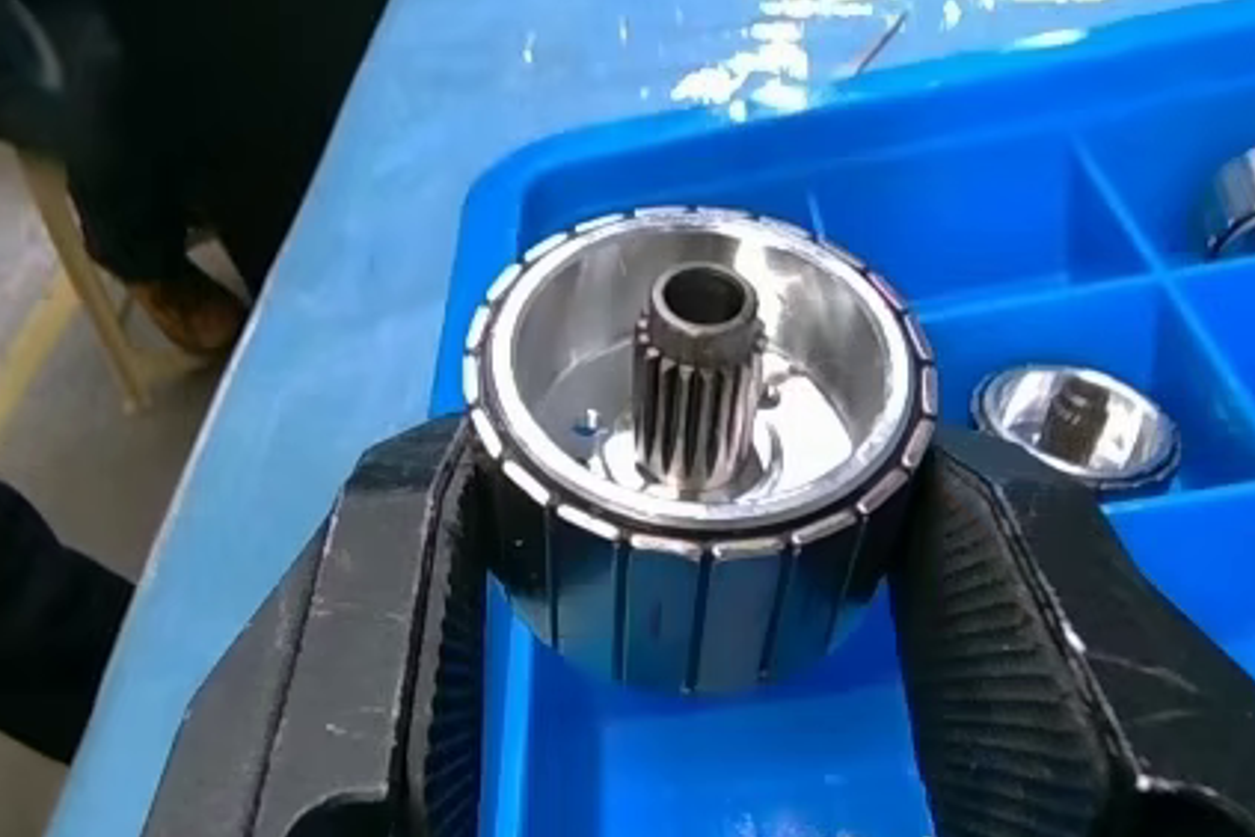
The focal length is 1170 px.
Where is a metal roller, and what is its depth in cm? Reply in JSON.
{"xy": [698, 393], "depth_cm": 8.3}
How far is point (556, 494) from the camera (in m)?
0.082
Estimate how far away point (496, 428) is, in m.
0.087
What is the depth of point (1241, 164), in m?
0.209
